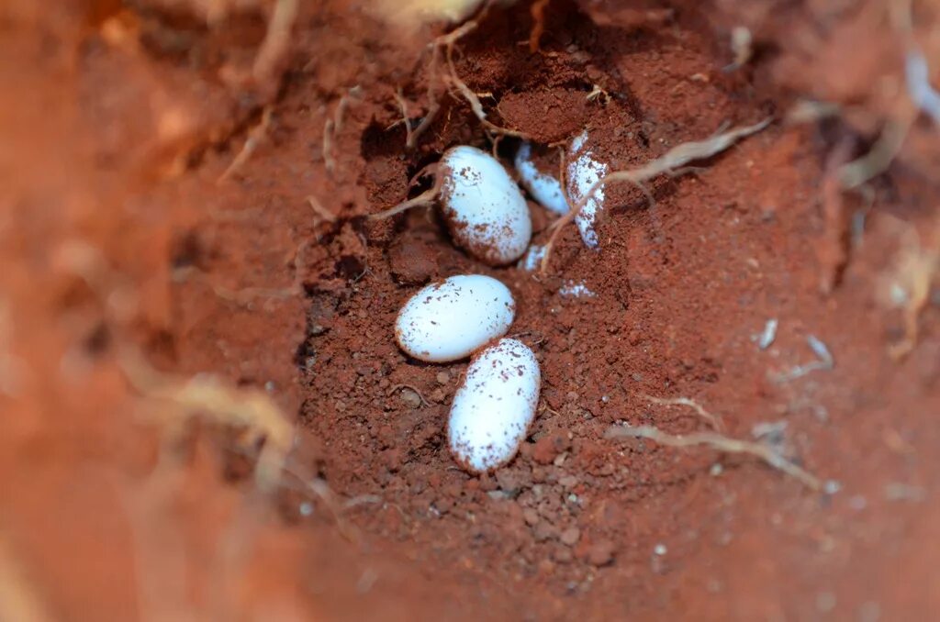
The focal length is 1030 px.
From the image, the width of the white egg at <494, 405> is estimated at 0.3 inches.
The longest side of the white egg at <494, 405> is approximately 0.6 inches.
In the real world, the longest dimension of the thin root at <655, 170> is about 1.0 inches.
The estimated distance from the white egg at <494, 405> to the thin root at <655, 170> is 1.1 inches.
